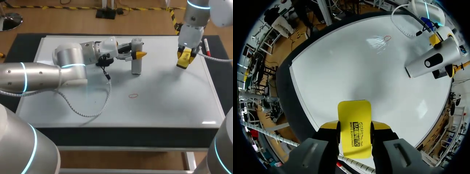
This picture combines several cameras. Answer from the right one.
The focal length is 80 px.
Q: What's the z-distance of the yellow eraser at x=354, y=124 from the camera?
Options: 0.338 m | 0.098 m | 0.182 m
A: 0.098 m
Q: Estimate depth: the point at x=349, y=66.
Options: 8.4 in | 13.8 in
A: 8.4 in
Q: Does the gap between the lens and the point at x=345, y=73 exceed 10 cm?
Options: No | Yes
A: Yes
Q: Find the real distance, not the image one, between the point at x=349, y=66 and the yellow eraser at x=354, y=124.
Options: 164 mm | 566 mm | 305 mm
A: 164 mm
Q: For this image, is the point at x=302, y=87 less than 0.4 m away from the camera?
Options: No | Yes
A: Yes
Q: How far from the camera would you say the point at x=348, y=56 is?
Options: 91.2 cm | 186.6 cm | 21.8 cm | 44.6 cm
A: 21.8 cm
